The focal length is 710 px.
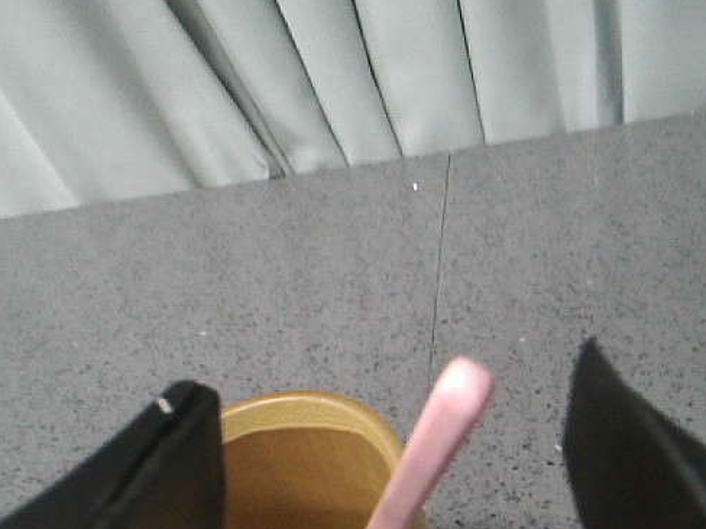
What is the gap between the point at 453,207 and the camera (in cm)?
52.0

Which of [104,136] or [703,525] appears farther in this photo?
[104,136]

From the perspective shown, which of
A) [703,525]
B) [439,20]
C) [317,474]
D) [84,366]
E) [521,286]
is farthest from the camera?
[439,20]

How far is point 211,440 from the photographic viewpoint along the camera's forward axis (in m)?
0.11

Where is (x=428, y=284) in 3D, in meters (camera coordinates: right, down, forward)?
(0.049, 0.013, 0.457)

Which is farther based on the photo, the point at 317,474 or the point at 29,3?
the point at 29,3

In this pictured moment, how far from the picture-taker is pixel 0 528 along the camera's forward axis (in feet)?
0.25

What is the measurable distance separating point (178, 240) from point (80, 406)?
0.569ft

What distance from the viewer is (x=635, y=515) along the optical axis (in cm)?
8.8

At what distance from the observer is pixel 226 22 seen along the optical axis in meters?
0.54

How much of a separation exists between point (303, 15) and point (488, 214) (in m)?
0.21

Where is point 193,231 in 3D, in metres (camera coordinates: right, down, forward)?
(-0.131, -0.027, 0.589)

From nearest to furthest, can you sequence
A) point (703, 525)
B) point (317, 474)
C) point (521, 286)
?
point (703, 525), point (317, 474), point (521, 286)

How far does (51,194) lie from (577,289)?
0.50m

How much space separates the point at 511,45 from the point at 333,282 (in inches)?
8.90

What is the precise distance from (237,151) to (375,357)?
0.28 metres

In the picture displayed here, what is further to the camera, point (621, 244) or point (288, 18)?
point (288, 18)

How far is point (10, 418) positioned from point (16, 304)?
13.6cm

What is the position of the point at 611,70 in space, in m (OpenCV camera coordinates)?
(0.199, -0.150, 0.541)

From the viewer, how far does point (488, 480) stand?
332 mm

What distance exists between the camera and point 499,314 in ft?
1.37

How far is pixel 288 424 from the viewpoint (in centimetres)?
21.9

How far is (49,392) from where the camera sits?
469 mm
